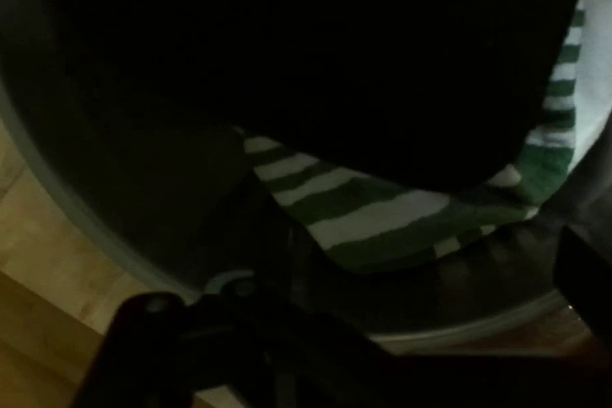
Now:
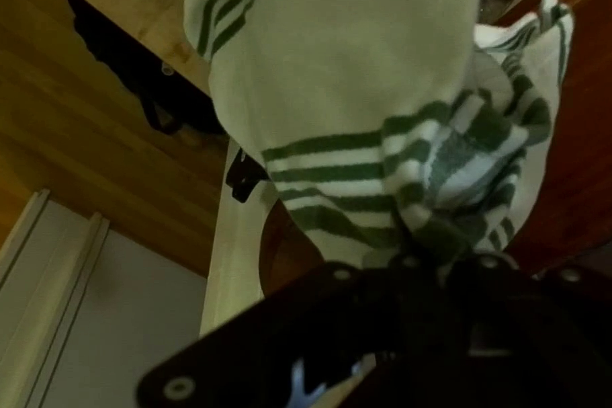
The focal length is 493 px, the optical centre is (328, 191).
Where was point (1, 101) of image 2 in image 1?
[32, 323]
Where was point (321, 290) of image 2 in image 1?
on the gripper
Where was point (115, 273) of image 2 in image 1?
out of view
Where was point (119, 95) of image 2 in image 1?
hidden
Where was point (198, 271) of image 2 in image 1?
out of view
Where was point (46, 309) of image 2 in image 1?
out of view
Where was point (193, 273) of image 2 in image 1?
out of view
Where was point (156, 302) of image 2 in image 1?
out of view
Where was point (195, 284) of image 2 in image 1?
out of view
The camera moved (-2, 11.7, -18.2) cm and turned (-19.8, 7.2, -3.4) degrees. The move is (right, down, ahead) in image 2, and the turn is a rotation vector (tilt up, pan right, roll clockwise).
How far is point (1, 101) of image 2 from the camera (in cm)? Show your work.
Match in image 1: (32, 323)
Lens distortion: small
Corrected for the turn = (32, 323) rotated by (19.8, -7.2, 3.4) degrees = (-53, 133)
Parallax in x = -53 − 1 = -54 px
Pixels from centre = -53 − 328 = -381 px
Depth = (focal length × move right − pixels from centre × move ahead) ÷ parallax = (493 × (-2) − (-381) × (-18.2)) ÷ (-54) = (-986 − 6934.2) ÷ (-54) = -7920.2 ÷ (-54) = 146.7 cm
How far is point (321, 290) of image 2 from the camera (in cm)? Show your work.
Match in image 1: it moves with the camera, so can't triangulate
Depth by eye ≈ 11.3 cm
